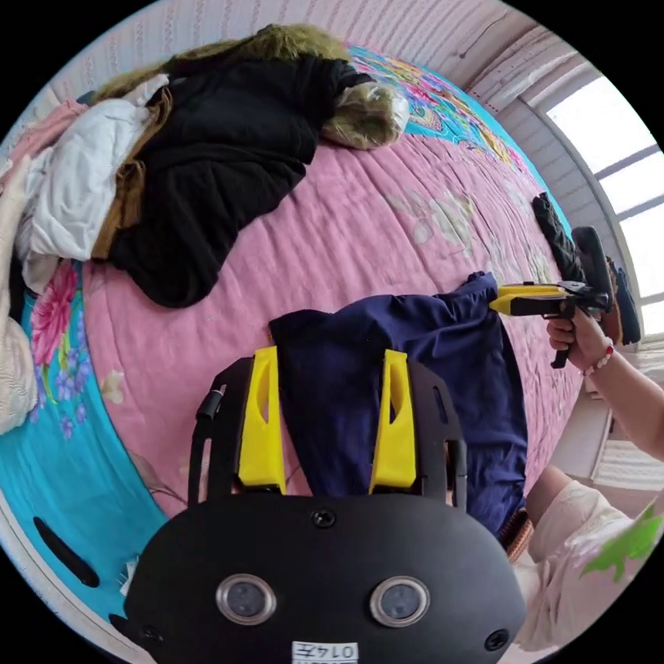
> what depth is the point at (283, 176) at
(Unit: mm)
Roughly 177 mm
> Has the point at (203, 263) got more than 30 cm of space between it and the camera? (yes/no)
No
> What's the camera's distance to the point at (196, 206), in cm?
Roughly 14.3 cm
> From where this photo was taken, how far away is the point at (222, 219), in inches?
Roughly 6.0 in
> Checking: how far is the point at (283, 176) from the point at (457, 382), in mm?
Roughly 293 mm
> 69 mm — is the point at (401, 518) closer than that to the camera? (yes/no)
Yes
